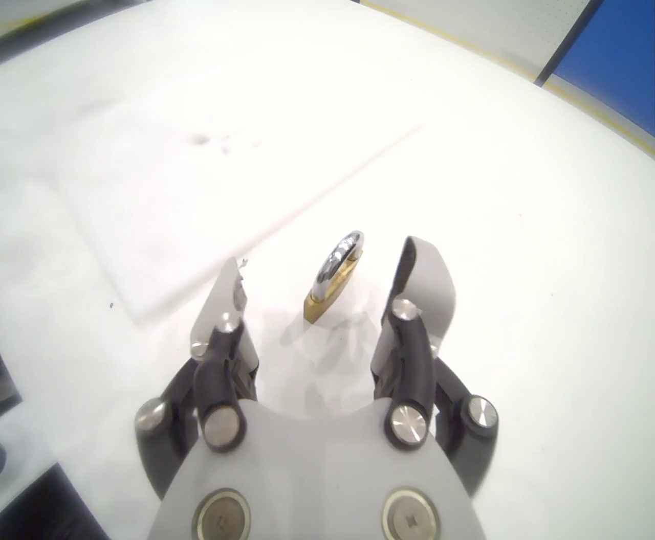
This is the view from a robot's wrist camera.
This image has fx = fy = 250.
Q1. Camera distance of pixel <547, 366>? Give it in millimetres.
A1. 152 millimetres

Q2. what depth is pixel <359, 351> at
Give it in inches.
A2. 5.8 inches

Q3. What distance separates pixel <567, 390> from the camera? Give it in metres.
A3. 0.145 metres

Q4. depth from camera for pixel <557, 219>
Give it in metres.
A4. 0.208 metres

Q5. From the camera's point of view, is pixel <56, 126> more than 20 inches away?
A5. no

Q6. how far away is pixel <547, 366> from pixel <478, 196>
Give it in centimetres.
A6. 14.1 centimetres

